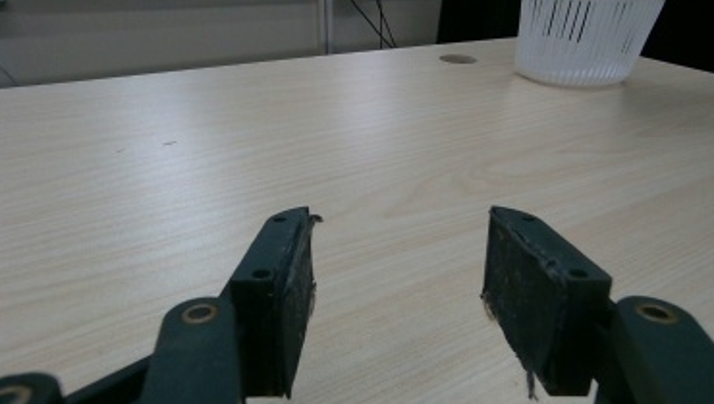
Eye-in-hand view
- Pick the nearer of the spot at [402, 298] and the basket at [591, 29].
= spot at [402, 298]
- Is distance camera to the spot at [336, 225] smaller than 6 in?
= Nope
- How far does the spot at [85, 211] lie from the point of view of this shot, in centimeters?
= 22.8
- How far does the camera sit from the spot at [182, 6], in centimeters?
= 142.2
